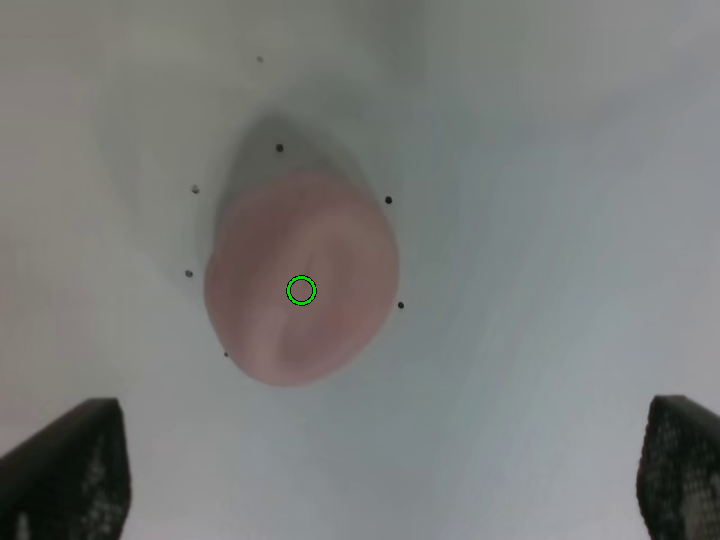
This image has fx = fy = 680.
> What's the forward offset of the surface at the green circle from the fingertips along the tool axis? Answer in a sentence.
The approach depth from the fingertips to the surface at the green circle is about 9.1 cm.
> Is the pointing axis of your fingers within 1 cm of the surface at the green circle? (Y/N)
N
